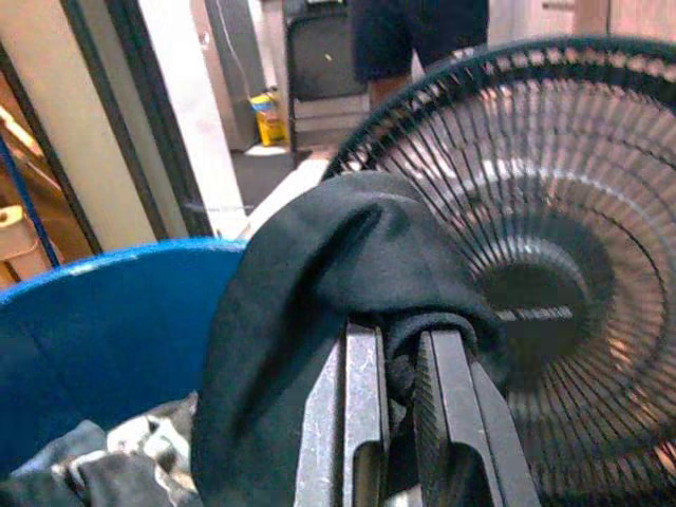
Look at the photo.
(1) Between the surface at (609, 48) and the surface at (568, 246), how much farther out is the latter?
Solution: 38 mm
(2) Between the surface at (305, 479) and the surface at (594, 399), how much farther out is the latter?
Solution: 232 mm
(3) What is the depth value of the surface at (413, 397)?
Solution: 91 mm
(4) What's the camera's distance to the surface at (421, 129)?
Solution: 284 mm
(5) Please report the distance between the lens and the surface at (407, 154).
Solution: 291 mm
